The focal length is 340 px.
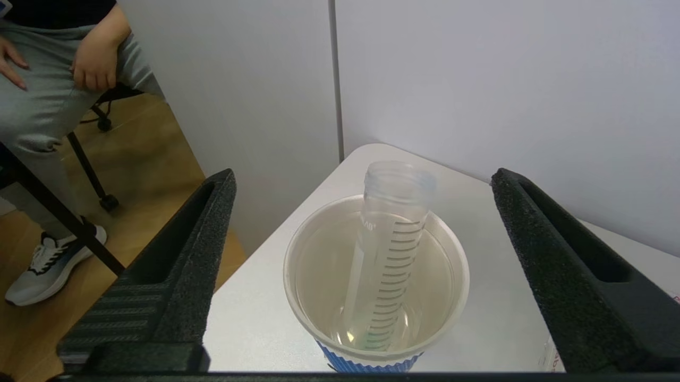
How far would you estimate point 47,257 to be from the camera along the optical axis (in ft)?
3.596

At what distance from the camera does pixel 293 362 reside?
22.4cm

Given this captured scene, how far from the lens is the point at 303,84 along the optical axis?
37.7 cm

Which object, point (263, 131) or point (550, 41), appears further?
point (263, 131)

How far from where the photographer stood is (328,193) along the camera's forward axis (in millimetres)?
327

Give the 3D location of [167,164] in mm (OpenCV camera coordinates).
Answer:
(-738, -106, 1490)

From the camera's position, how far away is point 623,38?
0.191 meters

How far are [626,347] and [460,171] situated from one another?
269mm

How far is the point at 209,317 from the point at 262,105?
0.289m

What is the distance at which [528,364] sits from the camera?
214 millimetres

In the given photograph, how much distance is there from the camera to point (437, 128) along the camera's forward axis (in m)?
0.304

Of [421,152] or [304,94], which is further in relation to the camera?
[304,94]

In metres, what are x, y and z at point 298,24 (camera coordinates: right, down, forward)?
(-0.036, -0.157, 0.327)

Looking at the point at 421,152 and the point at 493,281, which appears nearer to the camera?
the point at 493,281

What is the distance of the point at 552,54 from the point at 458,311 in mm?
180

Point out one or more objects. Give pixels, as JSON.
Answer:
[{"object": "emptied tube", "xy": [390, 250]}]

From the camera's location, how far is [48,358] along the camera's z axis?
97.1 centimetres

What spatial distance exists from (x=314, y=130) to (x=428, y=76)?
177 millimetres
